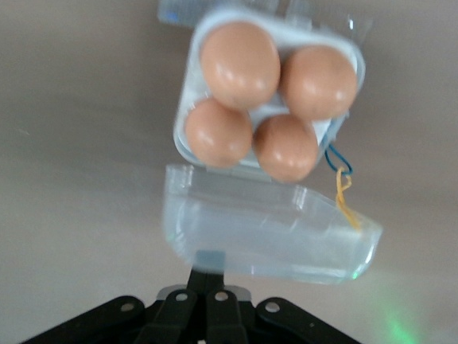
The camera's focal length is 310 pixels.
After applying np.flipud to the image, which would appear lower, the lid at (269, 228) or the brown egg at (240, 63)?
the brown egg
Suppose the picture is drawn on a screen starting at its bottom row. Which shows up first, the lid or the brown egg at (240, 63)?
the lid
